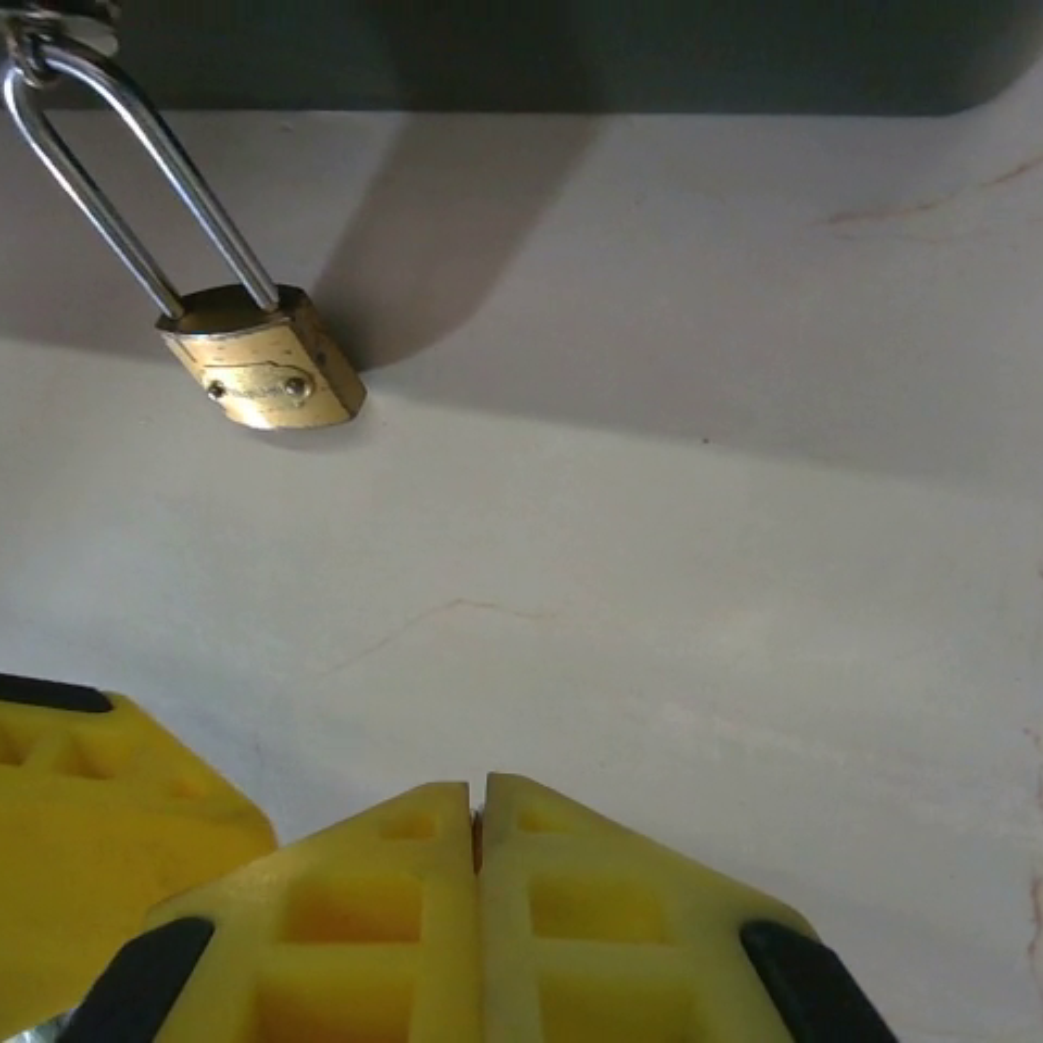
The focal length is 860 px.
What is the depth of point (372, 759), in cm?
17.7
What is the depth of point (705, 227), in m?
0.133
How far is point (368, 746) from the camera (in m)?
0.177
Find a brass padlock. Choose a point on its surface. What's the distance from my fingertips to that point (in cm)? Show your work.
Where the fingertips would meet: pixel (477, 826), depth ≈ 9.4 cm
Brass padlock: pixel (255, 346), depth ≈ 14.4 cm
Forward = object depth − fingertip depth = 14.4 − 9.4 = 5.0 cm
Right of the fingertips ≈ -3.7 cm
Down from the fingertips ≈ -6.3 cm
Distance = √(forward² + right² + down²) = √(5.0² + (-3.7)² + (-6.3)²) = 8.9 cm
